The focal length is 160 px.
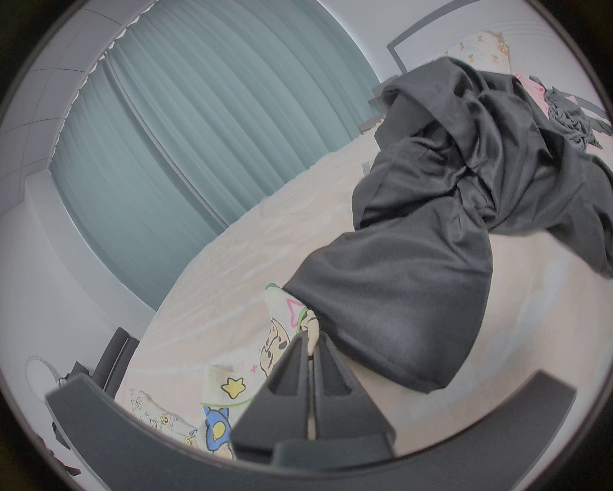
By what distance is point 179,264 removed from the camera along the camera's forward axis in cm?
135.9

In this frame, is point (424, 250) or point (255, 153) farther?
point (255, 153)

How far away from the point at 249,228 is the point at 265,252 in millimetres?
293

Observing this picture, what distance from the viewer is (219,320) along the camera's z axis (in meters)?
0.224

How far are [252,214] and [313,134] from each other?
0.775 m

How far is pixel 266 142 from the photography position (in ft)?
3.365

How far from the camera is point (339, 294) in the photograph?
3.93 inches

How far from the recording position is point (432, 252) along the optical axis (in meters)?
0.085

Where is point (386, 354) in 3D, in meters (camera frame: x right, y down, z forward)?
(0.038, 0.052, 0.065)

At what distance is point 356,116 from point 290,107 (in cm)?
54.1

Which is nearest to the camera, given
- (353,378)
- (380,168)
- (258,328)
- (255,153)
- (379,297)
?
(353,378)

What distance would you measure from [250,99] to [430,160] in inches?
51.16

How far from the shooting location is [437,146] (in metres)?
0.091

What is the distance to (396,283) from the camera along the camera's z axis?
83mm

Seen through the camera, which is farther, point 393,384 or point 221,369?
point 221,369

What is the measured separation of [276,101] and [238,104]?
26.0 cm

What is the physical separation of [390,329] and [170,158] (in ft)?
5.081

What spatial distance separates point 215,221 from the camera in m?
1.227

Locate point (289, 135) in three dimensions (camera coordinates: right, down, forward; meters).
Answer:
(-0.120, -0.773, 1.029)

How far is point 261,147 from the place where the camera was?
1.040 meters

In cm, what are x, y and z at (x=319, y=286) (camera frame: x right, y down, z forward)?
(0.9, 2.8, 11.1)

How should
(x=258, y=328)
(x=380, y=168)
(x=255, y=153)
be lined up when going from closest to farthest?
(x=380, y=168)
(x=258, y=328)
(x=255, y=153)

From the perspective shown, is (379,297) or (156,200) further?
(156,200)
